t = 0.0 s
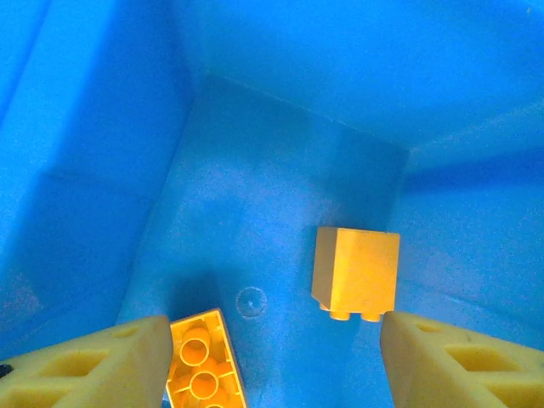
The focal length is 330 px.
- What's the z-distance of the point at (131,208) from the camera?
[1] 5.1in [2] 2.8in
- 1
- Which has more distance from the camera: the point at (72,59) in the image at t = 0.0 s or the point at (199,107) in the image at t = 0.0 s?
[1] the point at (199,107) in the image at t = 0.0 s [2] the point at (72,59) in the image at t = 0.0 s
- 1
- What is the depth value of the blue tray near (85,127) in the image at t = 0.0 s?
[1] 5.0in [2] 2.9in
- 2
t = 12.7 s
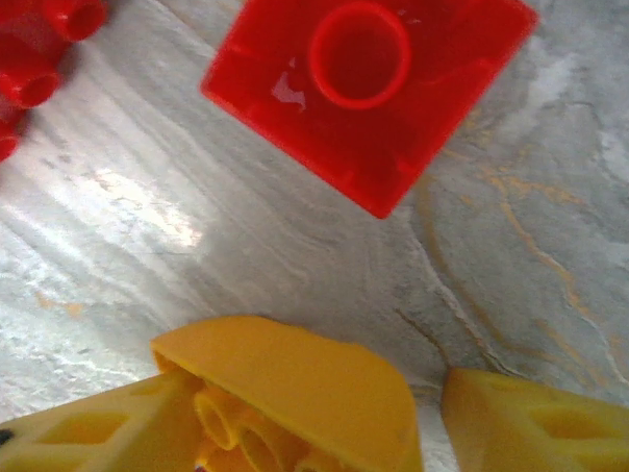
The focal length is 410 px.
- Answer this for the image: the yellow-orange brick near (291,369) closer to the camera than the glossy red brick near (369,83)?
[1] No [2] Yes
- 1
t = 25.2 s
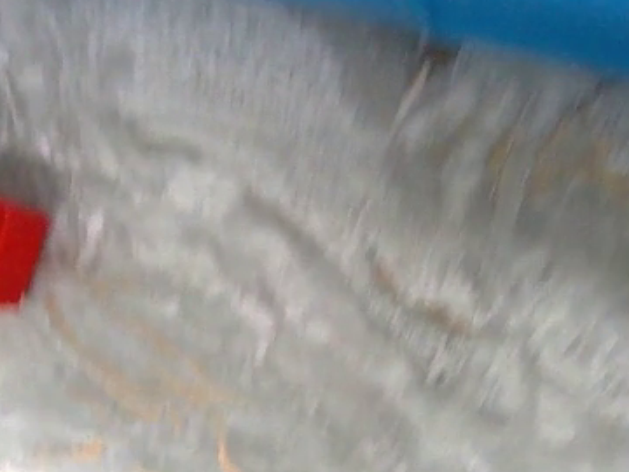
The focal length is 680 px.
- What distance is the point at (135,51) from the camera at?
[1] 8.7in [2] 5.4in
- 1
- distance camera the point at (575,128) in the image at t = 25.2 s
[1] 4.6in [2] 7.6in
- 2
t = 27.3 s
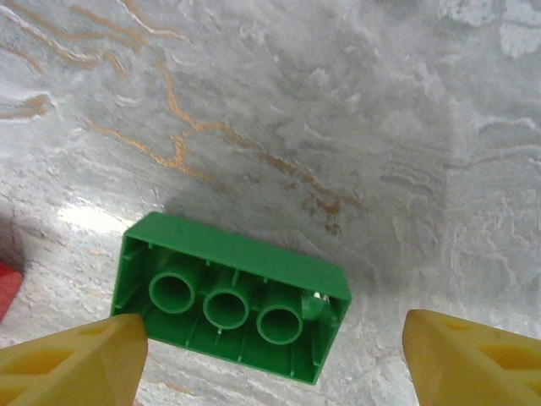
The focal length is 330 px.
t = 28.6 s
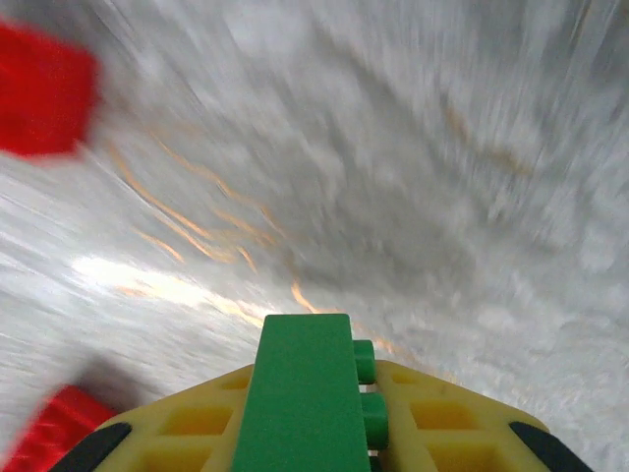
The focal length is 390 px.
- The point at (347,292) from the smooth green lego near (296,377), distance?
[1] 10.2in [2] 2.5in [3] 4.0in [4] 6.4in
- 2
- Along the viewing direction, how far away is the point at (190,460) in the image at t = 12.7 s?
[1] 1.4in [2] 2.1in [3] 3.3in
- 3
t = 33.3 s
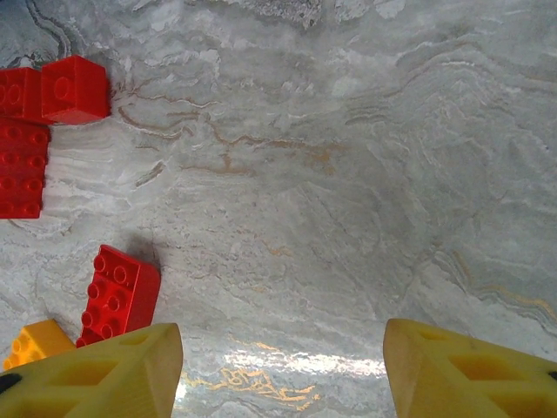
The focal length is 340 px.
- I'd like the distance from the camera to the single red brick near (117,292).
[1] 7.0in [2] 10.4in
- 1
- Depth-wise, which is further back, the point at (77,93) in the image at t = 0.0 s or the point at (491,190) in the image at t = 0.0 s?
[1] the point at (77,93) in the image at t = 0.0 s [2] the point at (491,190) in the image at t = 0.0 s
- 2
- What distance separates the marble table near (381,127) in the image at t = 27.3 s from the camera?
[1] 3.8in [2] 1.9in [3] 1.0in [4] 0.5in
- 1
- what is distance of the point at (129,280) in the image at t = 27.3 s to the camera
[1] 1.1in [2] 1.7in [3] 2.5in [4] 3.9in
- 4
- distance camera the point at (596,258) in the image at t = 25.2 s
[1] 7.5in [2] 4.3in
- 1
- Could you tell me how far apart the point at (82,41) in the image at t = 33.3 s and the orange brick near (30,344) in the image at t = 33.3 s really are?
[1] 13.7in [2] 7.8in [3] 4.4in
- 2
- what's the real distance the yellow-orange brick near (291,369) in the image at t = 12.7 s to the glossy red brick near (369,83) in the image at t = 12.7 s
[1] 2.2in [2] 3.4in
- 1
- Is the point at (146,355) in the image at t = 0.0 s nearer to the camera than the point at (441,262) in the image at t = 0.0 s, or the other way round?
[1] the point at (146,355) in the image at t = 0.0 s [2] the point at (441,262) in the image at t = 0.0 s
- 1
